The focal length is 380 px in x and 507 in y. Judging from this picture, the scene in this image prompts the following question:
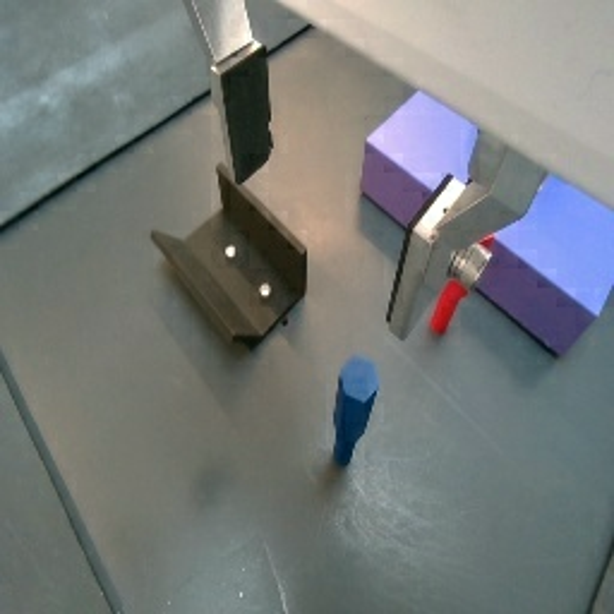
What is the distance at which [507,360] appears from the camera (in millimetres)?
332

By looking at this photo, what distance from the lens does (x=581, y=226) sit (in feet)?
1.075

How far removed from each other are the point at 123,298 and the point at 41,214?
0.460ft

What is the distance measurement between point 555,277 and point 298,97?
347mm

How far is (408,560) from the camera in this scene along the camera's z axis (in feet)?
0.865

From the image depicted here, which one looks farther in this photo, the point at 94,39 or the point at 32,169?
the point at 94,39

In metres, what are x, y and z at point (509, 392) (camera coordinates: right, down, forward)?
(0.180, 0.055, 0.319)

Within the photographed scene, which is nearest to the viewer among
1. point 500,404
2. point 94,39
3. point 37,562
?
point 37,562

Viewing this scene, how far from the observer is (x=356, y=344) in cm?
33.9

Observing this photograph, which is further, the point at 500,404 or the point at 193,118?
the point at 193,118

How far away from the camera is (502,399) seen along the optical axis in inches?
12.43

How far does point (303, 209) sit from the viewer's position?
0.410 m

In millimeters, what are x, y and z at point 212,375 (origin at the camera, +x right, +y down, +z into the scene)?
(-76, 45, 325)

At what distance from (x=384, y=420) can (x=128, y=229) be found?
0.299 metres

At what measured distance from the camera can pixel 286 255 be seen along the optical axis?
339 mm

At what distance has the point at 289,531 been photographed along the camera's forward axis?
0.271 m

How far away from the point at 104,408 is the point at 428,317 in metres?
0.292

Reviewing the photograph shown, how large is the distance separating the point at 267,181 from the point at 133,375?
0.215 metres

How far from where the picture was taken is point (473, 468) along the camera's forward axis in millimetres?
291

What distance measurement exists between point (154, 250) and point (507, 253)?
1.099ft

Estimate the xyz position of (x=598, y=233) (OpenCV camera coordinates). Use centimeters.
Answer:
(26.1, -4.8, 32.5)

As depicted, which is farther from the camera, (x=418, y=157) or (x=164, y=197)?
(x=164, y=197)

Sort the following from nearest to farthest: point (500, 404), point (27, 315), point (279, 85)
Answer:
point (500, 404) → point (27, 315) → point (279, 85)
